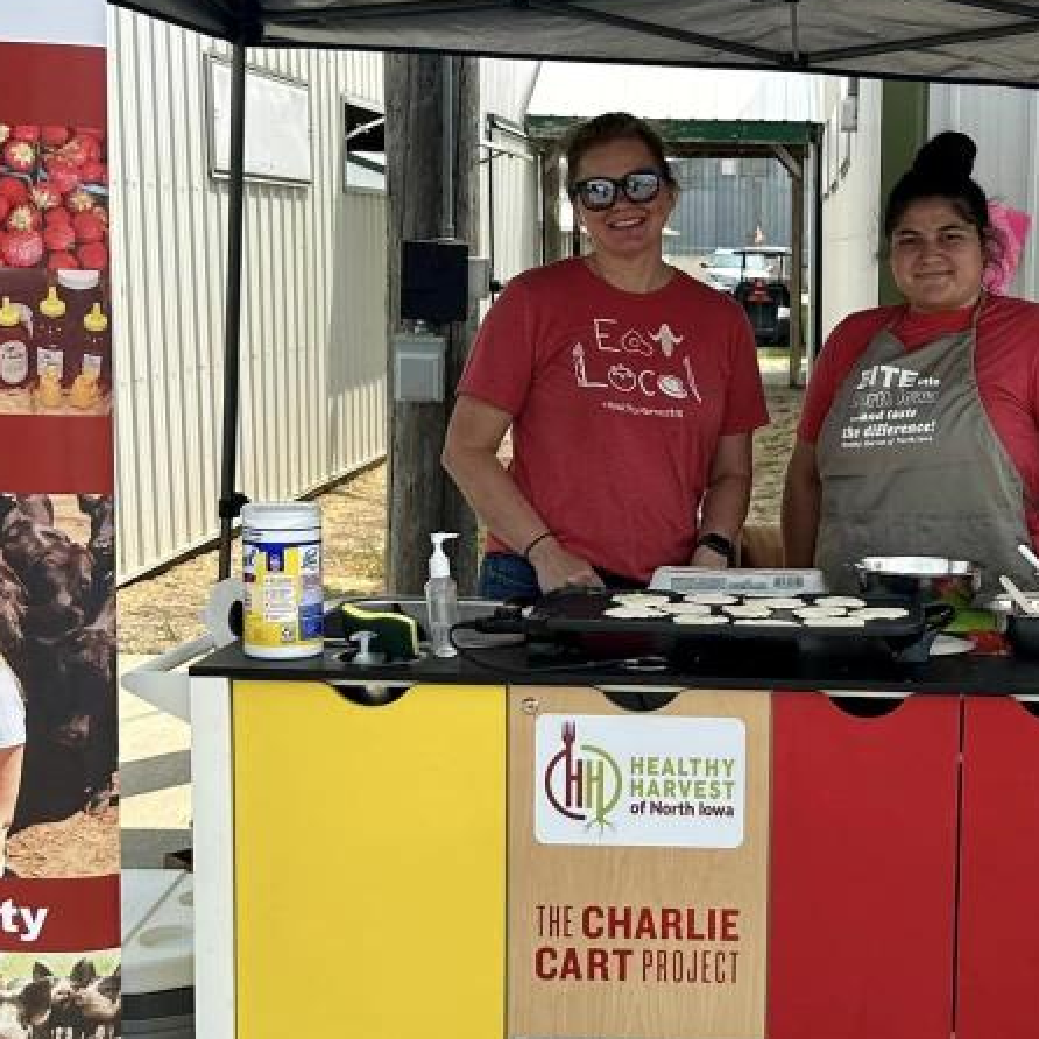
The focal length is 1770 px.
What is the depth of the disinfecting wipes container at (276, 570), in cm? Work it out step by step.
Opposite edges: (280, 501), (283, 659)
Real span: about 23.3 cm
Apparent span = sqrt((283 - 280)^2 + (659 - 501)^2) = 158 px
Distance from the camera = focal length * real span / apparent span = 1770 * 23.3 / 158 = 261.0 cm
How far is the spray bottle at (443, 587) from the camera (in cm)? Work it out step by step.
Opposite edges: (439, 532), (443, 658)
Real span: about 19.4 cm
Apparent span = sqrt((443 - 439)^2 + (658 - 532)^2) = 126 px
Distance from the camera = focal length * real span / apparent span = 1770 * 19.4 / 126 = 272.5 cm
